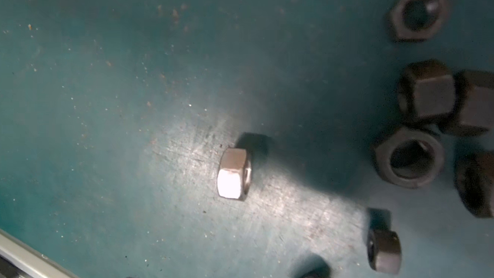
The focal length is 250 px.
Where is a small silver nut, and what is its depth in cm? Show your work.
Pixel: (236, 167)
Edge pixels: (231, 198), (238, 148)
Size in the image = √((238 − 231)² + (198 − 148)²) = 50 px
True size ≈ 2.5 cm
Depth = focal length × true size / size in the image = 250 × 2.5 / 50 = 12.5 cm
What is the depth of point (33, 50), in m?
0.16
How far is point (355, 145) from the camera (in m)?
0.12
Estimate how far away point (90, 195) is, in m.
0.18
